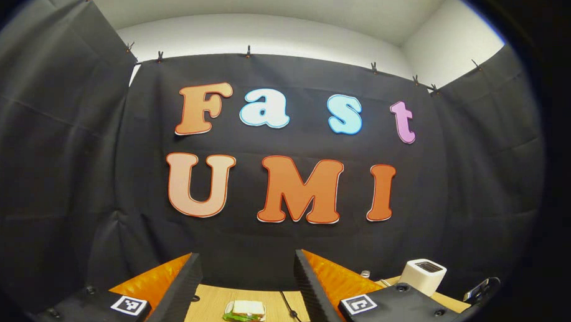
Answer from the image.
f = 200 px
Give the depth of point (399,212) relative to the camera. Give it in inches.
I'd say 34.6 inches.
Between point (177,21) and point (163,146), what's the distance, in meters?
Just about 2.209 meters.
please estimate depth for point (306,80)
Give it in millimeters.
It's roughly 987 millimeters from the lens.
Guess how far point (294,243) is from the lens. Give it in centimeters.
That's 77.9 centimeters.
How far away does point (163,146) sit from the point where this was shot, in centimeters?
I'd estimate 77.5 centimeters.
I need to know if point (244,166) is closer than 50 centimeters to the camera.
no
